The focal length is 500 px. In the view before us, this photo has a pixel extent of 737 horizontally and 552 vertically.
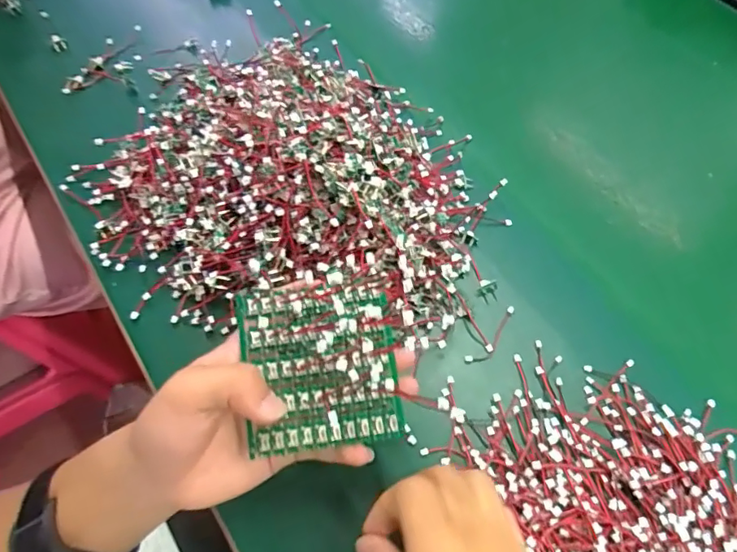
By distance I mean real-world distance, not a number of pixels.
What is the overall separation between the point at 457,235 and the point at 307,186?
0.120 meters

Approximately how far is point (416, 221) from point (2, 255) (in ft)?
1.696

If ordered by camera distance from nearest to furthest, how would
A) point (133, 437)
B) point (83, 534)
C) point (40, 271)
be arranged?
point (133, 437) → point (83, 534) → point (40, 271)

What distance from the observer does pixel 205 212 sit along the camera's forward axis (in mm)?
374

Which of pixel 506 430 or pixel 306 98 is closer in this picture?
pixel 506 430

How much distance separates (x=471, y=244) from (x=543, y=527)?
19.6 centimetres

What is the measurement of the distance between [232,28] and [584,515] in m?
0.551

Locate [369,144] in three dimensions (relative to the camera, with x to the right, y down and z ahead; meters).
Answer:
(0.001, -0.095, 0.364)

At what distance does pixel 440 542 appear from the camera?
0.708 feet

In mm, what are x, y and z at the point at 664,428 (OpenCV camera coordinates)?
(182, 93, 300)

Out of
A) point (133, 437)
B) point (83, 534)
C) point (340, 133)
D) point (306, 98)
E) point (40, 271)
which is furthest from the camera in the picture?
point (40, 271)

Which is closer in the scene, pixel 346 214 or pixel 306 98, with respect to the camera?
pixel 346 214

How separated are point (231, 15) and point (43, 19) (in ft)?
0.633

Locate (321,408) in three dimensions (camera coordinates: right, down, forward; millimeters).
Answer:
(-25, 71, 270)

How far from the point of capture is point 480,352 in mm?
345

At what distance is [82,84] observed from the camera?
490 mm

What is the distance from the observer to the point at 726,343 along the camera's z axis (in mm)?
633

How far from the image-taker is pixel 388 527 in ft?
0.834

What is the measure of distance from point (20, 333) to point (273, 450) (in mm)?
822

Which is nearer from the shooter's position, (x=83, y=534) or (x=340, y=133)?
(x=83, y=534)

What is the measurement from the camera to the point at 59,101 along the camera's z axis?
50.5 cm

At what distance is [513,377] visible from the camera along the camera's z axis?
335mm

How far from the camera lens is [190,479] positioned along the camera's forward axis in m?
0.271
